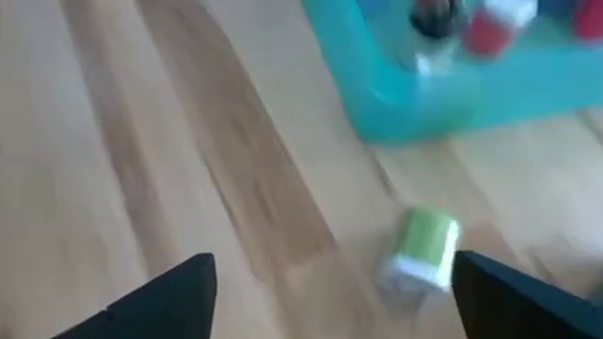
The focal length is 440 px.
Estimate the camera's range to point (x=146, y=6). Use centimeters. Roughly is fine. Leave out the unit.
29

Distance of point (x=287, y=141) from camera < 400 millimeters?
yes

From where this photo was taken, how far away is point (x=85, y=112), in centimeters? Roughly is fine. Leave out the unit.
24

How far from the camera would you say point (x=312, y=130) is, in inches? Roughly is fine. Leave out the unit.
10

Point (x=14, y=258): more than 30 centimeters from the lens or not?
no

